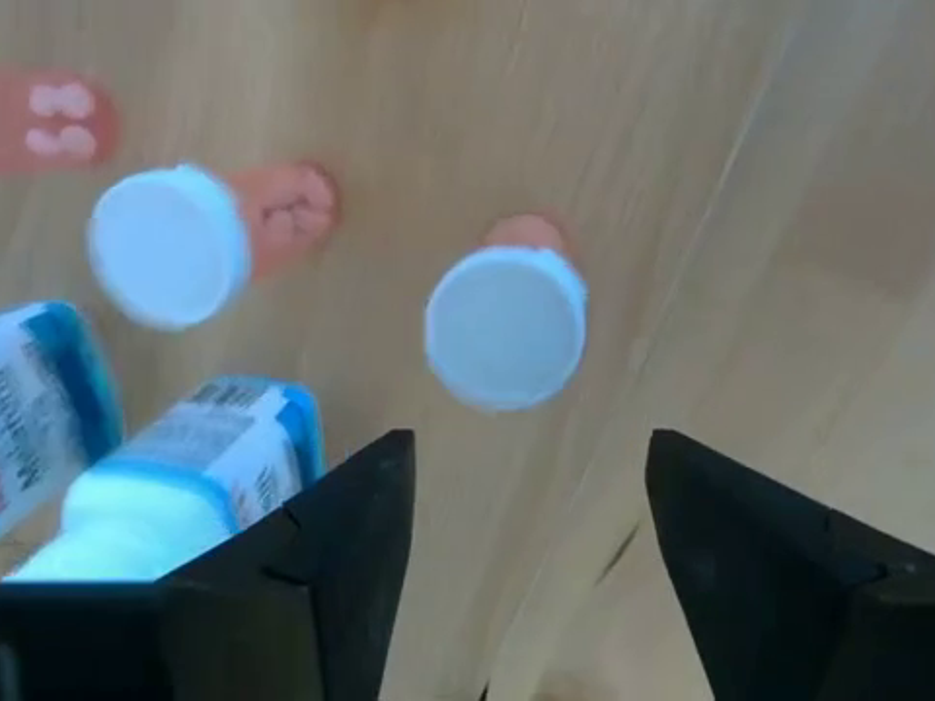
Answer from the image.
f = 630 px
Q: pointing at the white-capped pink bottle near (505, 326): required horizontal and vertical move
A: 0.4 cm left, 2.4 cm up
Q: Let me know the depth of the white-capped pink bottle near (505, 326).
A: About 10.5 cm
